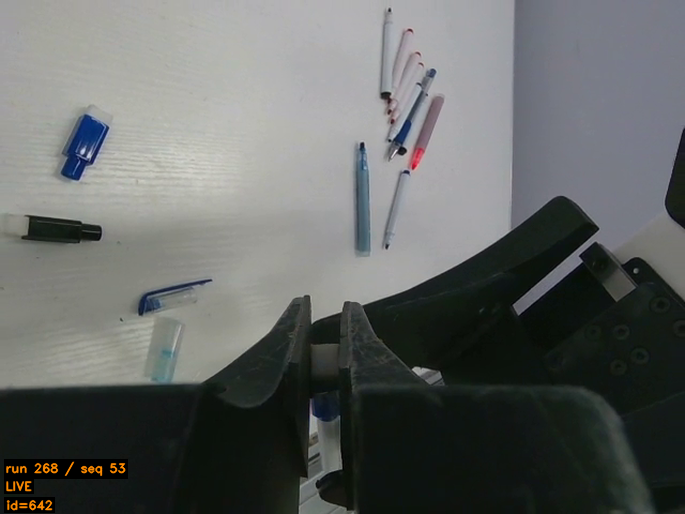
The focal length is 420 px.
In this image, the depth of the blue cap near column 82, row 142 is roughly 212 mm.
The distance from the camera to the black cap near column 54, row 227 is 204 mm.
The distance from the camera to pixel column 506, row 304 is 180 mm.
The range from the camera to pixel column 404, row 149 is 431 mm.
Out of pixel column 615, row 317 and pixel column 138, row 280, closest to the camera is pixel column 615, row 317.
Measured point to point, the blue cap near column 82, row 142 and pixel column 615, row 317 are 253 mm apart.
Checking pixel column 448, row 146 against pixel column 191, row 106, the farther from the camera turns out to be pixel column 448, row 146.
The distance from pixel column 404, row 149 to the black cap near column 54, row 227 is 321 mm.
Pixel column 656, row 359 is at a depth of 138 mm.
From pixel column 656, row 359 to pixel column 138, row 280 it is 253 mm.
